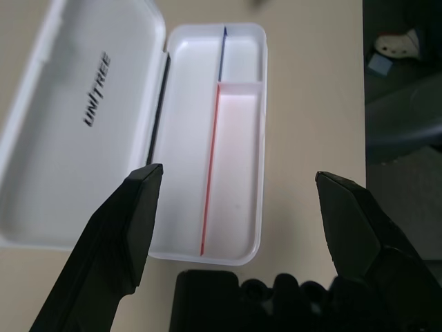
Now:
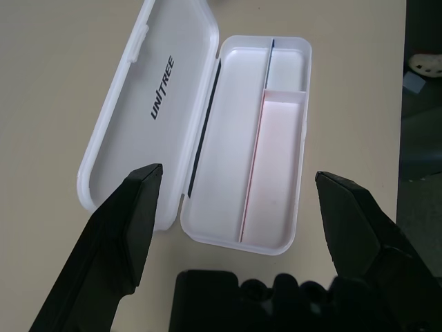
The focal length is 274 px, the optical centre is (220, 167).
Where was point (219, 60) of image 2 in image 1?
[167, 54]
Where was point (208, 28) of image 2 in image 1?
[152, 19]
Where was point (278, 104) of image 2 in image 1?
[234, 97]
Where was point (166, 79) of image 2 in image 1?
[101, 79]
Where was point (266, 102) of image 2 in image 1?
[221, 96]
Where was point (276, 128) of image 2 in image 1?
[234, 124]
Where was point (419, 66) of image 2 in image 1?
[385, 48]
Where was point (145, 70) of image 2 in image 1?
[70, 70]
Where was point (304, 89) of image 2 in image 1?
[261, 79]
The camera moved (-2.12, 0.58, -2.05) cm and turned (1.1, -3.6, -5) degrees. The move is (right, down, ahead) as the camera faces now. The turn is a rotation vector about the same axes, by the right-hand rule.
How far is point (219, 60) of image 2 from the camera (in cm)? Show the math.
Same point in image 1: (167, 54)
Lens distortion: small
Without the rotation = (167, 54) rotated by (-1.1, 3.6, 5) degrees = (195, 58)
Shift in x = 195 - 219 = -24 px
Pixels from centre = 195 - 220 = -25 px
Depth = (focal length × move right - pixels from centre × move ahead) / shift = (274 × (-2.12) - (-25) × (-2.05)) / (-24) = (-580.88 - 51.25) / (-24) = -632.13 / (-24) = 26.3 cm
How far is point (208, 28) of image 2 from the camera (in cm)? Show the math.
Same point in image 1: (152, 19)
Lens distortion: small
Without the rotation = (152, 19) rotated by (-1.1, 3.6, 5) degrees = (183, 23)
Shift in x = 183 - 208 = -25 px
Pixels from centre = 183 - 220 = -37 px
Depth = (focal length × move right - pixels from centre × move ahead) / shift = (274 × (-2.12) - (-37) × (-2.05)) / (-25) = (-580.88 - 75.85) / (-25) = -656.73 / (-25) = 26.3 cm
